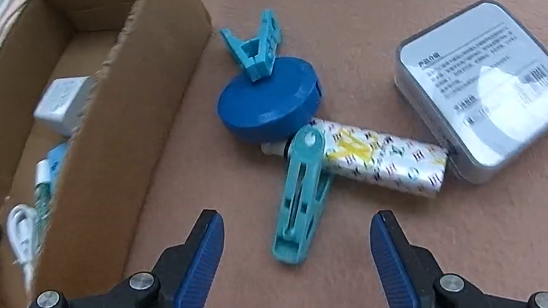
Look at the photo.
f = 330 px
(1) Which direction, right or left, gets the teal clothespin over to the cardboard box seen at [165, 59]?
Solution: Left.
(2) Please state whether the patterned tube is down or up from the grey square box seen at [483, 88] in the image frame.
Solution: Down.
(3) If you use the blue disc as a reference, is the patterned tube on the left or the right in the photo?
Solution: Right.
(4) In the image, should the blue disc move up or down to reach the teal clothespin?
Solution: Down.
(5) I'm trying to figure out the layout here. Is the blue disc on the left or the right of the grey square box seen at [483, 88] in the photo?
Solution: Left.
